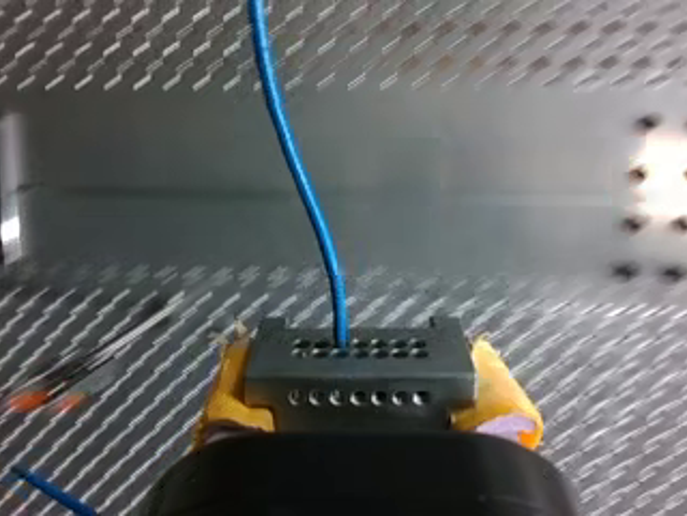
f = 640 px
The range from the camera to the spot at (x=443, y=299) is 43.2 cm.
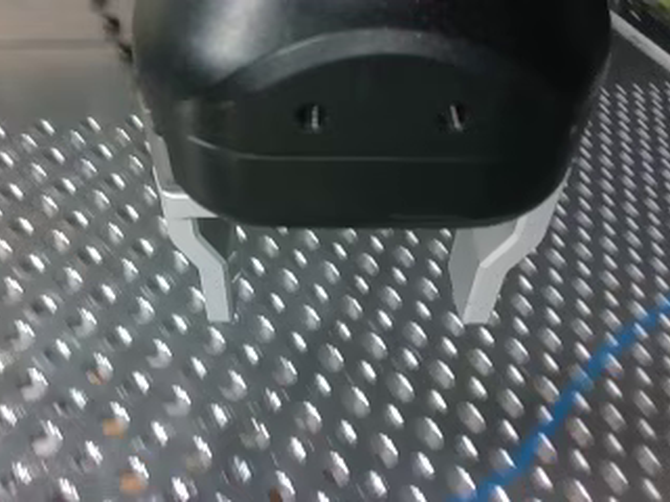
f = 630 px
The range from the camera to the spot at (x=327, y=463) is 20.6 cm.
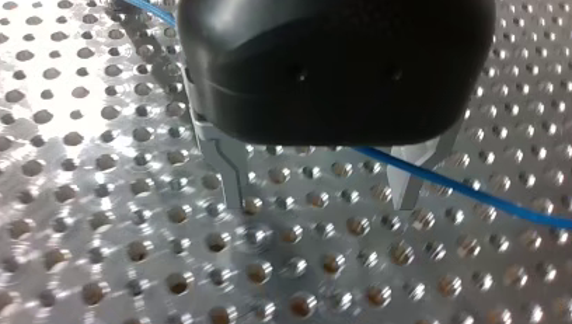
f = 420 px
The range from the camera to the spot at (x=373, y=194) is 18.3 cm.
